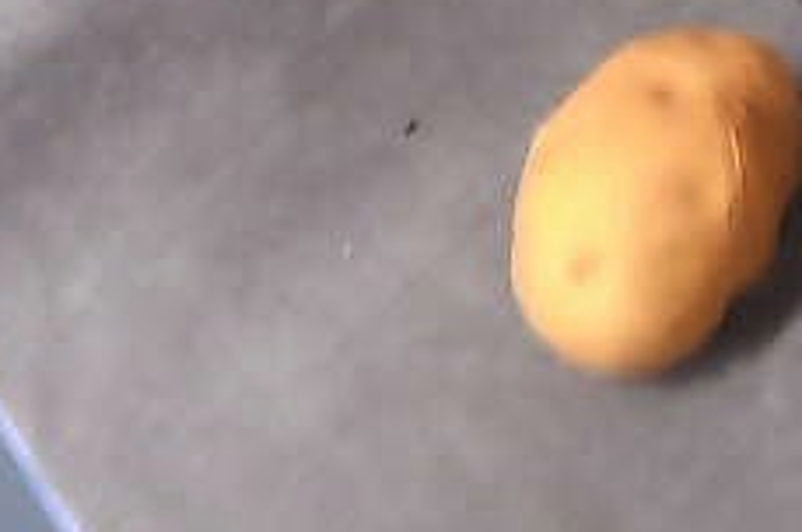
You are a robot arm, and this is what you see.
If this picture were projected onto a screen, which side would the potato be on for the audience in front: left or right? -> Right
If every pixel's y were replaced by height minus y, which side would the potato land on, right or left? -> Right
